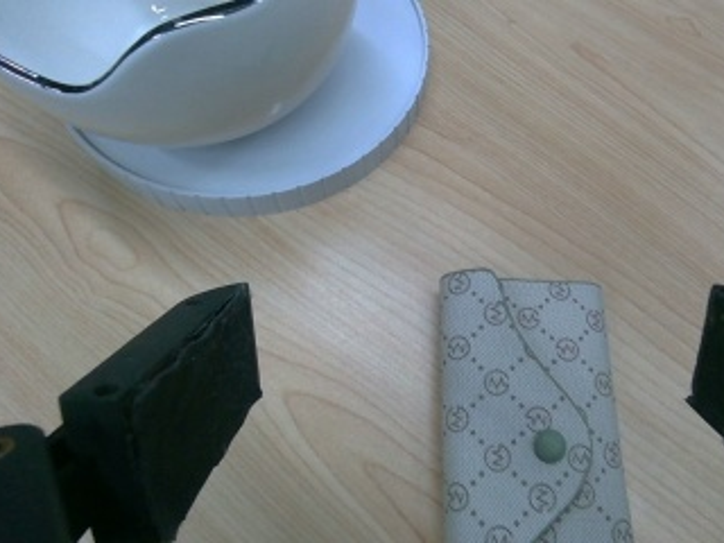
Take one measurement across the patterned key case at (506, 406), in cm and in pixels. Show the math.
Physical span ≈ 6.2 cm
Edges: (442, 408), (614, 404)
Span in the image = √((614 - 442)² + (408 - 404)²) = 172 px
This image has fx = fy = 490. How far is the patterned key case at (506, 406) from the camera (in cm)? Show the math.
Depth = focal length · physical span / span in the image = 490 · 6.2 / 172 = 17.7 cm
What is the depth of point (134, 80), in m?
0.136
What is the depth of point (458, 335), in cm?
17.6
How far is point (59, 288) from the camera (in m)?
0.191
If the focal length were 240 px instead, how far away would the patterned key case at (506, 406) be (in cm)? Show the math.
Depth = focal length · physical span / span in the image = 240 · 6.2 / 172 = 8.7 cm
